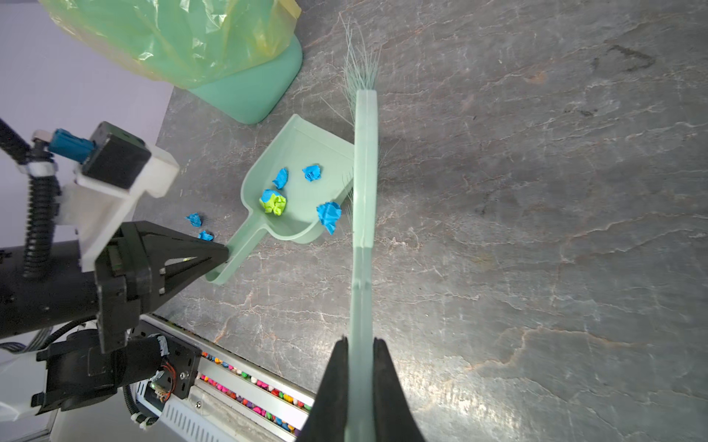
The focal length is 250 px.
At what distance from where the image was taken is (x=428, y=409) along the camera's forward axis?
0.868 ft

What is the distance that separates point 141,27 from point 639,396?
593mm

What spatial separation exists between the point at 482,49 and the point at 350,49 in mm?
207

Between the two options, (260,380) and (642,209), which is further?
(260,380)

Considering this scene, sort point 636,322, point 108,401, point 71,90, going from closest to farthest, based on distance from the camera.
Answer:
point 636,322
point 108,401
point 71,90

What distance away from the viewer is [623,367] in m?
0.213

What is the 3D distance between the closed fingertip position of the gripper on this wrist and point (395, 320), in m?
0.220

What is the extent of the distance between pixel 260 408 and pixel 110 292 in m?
0.277

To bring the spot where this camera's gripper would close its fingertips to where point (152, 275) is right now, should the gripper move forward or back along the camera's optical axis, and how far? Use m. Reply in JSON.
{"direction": "forward", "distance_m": 0.115}

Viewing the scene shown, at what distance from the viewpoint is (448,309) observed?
27.7 cm

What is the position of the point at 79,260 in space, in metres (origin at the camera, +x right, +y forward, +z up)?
(-0.202, 0.180, -0.032)

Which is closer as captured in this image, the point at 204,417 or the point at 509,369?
the point at 509,369

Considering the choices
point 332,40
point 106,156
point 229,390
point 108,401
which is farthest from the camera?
point 108,401

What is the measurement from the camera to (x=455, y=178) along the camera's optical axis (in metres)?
0.305

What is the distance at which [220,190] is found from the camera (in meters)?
0.481

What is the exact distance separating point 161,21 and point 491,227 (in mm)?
434

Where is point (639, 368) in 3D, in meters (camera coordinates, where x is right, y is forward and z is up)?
(0.238, 0.209, -0.124)

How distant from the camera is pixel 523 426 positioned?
231 mm

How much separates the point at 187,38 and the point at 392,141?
0.288 meters

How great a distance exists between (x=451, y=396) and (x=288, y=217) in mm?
254

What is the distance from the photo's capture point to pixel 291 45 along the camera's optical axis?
423 mm

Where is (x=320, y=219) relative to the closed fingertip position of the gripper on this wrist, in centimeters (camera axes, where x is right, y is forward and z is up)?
(-3.7, 15.8, 4.4)

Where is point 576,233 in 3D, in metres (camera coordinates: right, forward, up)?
(0.217, 0.246, -0.019)

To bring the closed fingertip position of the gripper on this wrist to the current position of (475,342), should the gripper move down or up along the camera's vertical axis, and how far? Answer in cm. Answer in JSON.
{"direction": "down", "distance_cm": 7.7}

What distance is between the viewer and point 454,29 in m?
0.350

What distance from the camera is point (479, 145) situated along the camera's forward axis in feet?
0.989

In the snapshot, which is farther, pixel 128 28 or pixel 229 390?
pixel 229 390
